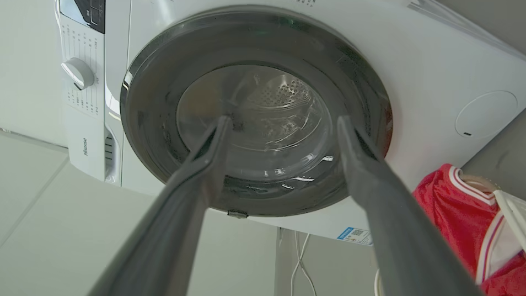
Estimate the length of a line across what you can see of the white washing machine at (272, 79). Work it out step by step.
Real size ≈ 82.0 cm
Endpoints: (59, 25), (494, 135)
Apparent size = √((494 − 59)² + (135 − 25)²) = 449 px
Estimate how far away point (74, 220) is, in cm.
134.1
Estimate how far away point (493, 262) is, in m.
0.434
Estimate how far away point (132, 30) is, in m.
0.426
